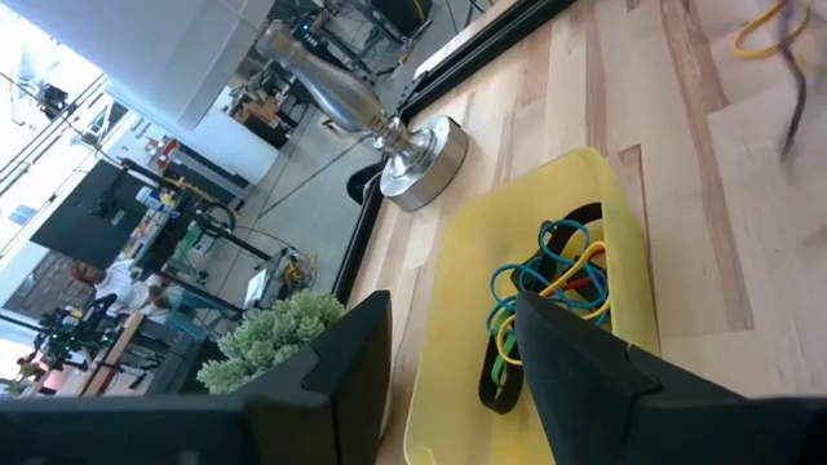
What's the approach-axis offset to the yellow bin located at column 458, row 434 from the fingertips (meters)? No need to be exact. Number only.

0.10

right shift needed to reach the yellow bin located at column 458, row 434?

yes

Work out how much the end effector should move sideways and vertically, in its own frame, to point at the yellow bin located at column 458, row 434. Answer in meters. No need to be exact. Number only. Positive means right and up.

0.01, -0.15

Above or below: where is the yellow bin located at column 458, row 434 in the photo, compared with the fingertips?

below

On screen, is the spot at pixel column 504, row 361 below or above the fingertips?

below

